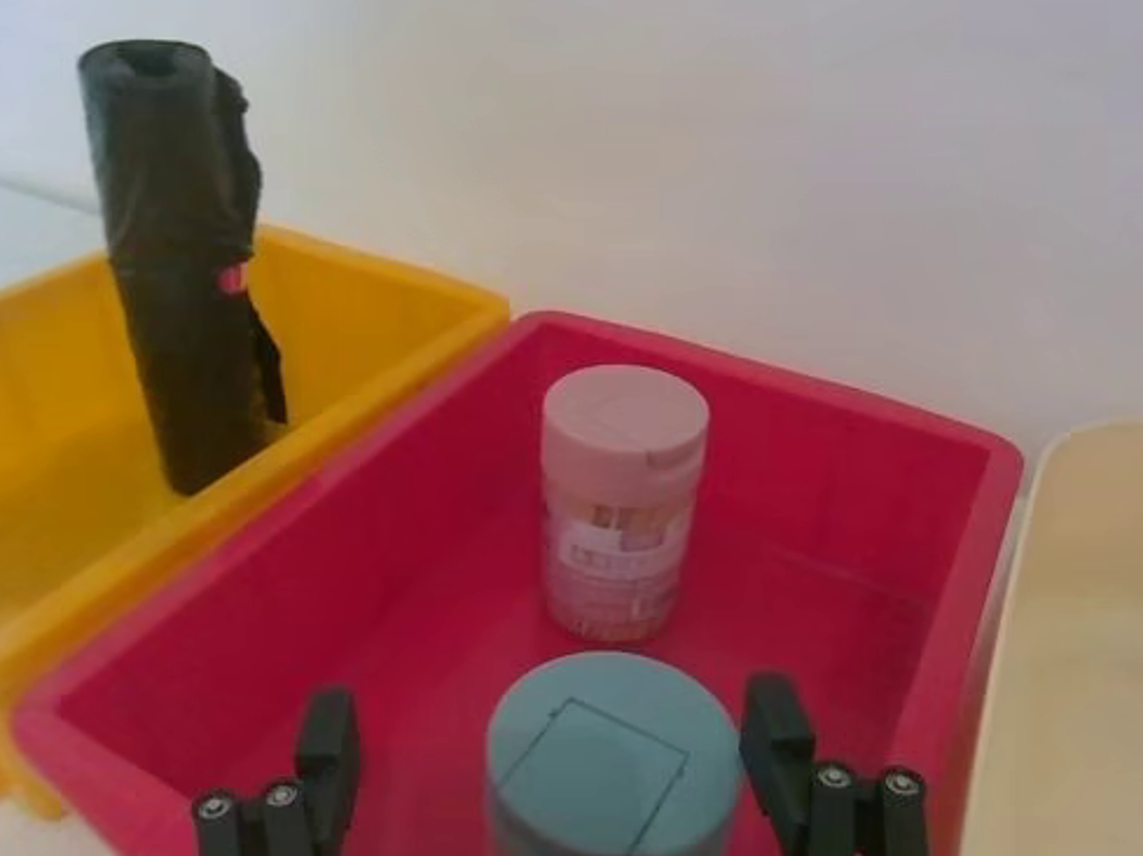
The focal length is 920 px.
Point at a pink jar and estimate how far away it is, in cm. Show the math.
Position in the image: (620, 508)
Edges: (544, 498), (695, 508)
Span in the image = sqrt((695 - 544)^2 + (508 - 498)^2) = 151 px
Actual span: about 4.6 cm
Depth = focal length * actual span / span in the image = 920 * 4.6 / 151 = 28.0 cm
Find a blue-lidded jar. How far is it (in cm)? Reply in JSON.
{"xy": [606, 754], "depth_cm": 17.5}
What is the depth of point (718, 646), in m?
0.31
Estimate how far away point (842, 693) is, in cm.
29.3
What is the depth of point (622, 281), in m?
0.43
